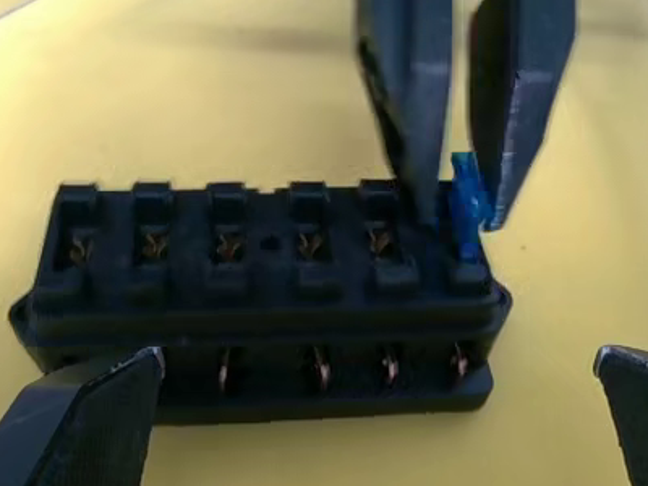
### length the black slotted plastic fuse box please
Probably 10.4 cm.

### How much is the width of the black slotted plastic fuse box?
My estimate is 5.0 cm.

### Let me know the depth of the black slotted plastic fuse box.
I'd estimate 12.5 cm.

